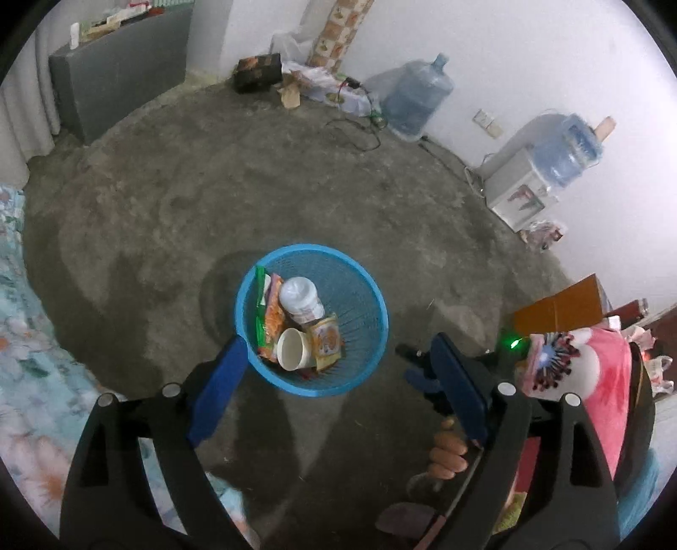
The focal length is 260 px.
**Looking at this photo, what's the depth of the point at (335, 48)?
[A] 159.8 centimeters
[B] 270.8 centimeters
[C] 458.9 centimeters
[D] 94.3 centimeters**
D

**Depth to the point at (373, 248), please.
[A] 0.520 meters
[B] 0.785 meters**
B

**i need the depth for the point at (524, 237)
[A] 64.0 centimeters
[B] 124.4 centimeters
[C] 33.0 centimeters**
B

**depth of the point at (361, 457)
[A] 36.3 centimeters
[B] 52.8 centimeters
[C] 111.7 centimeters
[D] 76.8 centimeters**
B

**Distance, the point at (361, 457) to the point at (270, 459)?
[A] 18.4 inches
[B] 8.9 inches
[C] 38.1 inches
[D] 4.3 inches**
B

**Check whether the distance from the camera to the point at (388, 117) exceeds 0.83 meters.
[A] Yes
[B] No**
A

